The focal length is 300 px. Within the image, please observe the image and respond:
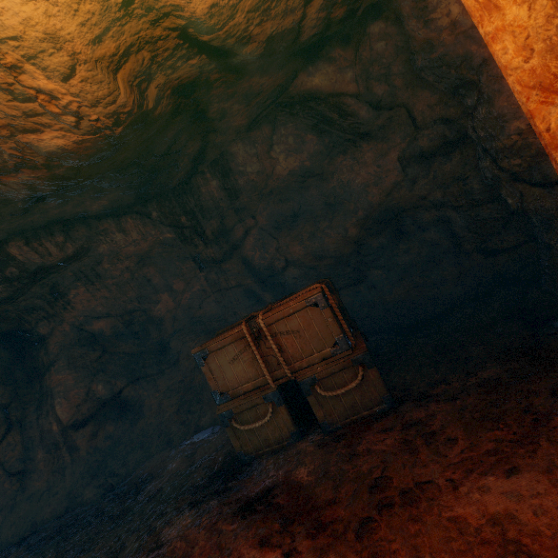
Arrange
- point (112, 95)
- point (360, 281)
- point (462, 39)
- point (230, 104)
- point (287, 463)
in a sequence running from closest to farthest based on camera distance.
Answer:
point (112, 95), point (287, 463), point (462, 39), point (230, 104), point (360, 281)

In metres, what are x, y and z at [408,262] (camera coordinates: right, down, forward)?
(2.81, -0.37, 6.62)

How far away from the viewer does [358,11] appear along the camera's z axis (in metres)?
4.13

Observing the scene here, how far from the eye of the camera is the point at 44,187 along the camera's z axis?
4.18 meters

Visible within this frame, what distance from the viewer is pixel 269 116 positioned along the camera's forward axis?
6102mm

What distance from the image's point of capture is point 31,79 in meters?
2.60

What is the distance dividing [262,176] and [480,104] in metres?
4.26

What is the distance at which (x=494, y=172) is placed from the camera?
4826 millimetres

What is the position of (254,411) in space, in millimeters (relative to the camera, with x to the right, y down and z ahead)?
(-328, 1798, 4190)

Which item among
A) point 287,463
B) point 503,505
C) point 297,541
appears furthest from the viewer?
point 287,463

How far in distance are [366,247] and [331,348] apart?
390 cm

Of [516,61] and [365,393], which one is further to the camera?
[365,393]

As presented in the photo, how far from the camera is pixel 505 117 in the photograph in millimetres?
4125

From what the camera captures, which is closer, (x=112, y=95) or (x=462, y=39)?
(x=112, y=95)

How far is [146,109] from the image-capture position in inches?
147

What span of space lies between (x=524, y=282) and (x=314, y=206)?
4.46m

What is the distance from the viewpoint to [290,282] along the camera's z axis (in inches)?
331

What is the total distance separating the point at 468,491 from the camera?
7.32ft

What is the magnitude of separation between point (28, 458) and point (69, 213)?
5018 millimetres

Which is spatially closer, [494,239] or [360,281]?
[494,239]

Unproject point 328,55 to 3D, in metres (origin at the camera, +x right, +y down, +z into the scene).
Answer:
(0.84, -3.85, 5.14)

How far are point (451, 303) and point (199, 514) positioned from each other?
5570mm

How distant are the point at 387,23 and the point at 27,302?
8690 mm
